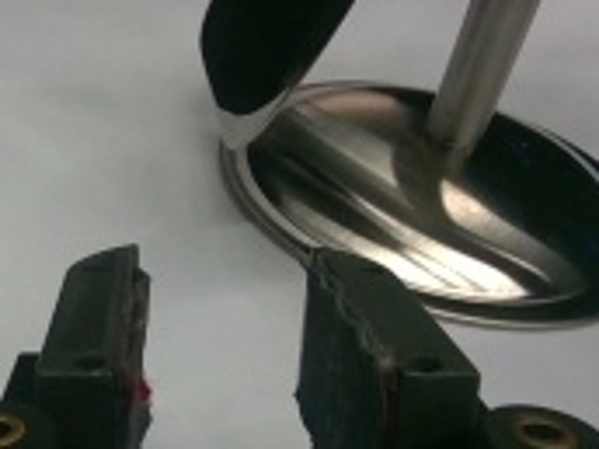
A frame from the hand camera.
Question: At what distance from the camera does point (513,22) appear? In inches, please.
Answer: 9.6 in

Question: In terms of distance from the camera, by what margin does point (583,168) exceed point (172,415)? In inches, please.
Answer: 4.7 in

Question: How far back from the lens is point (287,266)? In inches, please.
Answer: 8.9 in

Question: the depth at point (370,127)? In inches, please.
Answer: 11.5 in

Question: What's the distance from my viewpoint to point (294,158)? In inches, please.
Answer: 10.4 in

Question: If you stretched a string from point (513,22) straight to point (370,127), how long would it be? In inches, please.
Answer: 2.5 in

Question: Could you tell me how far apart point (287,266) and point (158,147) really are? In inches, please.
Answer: 2.9 in

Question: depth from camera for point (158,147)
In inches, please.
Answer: 10.5 in

